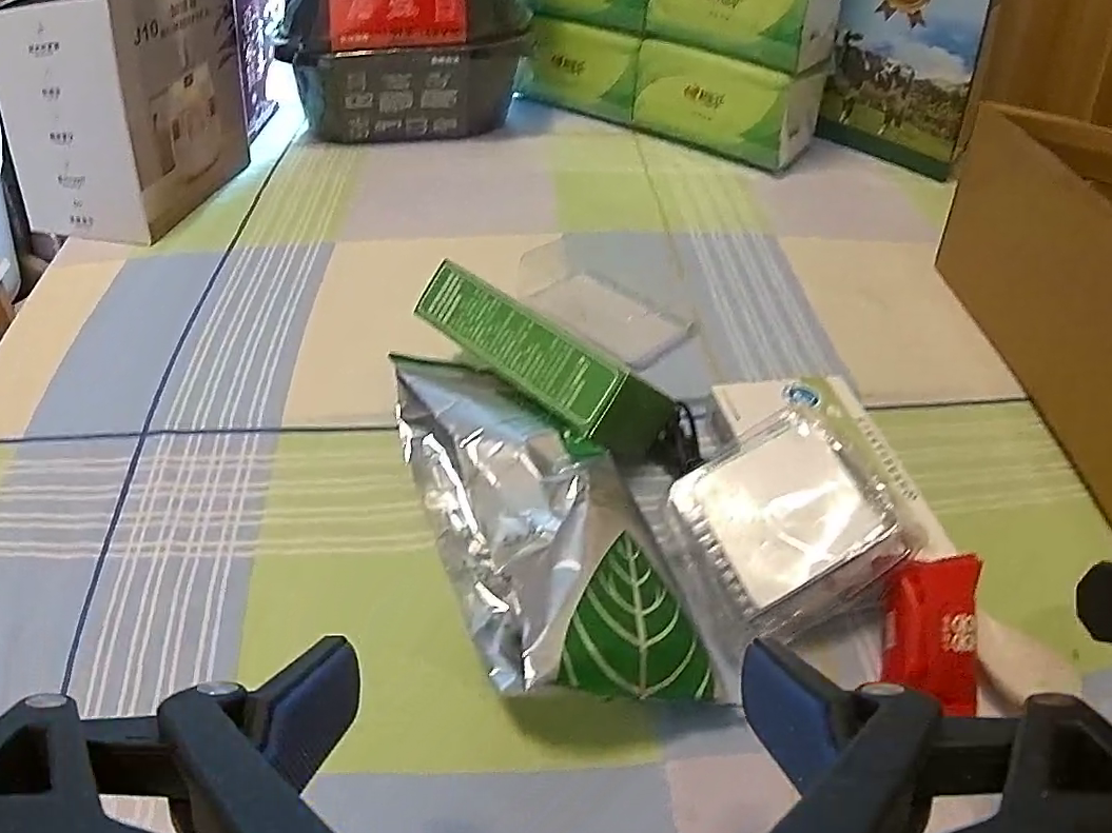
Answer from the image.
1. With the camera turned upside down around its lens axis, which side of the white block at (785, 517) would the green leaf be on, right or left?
right
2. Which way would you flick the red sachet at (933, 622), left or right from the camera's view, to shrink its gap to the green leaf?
left
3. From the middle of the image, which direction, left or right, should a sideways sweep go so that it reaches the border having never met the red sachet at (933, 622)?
left
